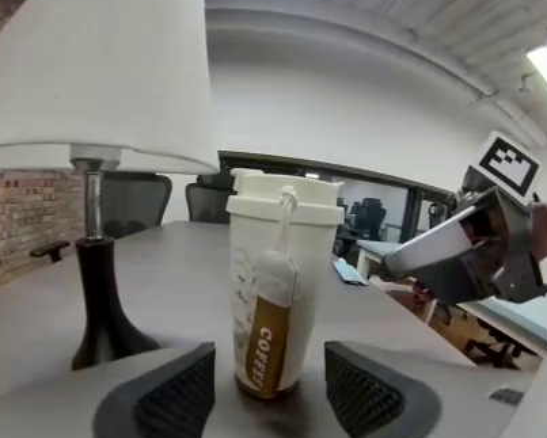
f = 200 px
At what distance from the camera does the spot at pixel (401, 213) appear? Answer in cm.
253.9 cm
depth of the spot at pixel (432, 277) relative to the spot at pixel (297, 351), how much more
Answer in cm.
2.6 cm
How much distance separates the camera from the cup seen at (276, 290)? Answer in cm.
12.0 cm
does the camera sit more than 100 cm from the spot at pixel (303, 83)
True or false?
true
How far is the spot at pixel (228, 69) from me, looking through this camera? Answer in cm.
184.6 cm
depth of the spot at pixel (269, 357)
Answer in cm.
12.6 cm
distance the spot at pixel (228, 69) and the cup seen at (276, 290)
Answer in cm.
237.6 cm
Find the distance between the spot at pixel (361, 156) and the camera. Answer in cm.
204.6 cm
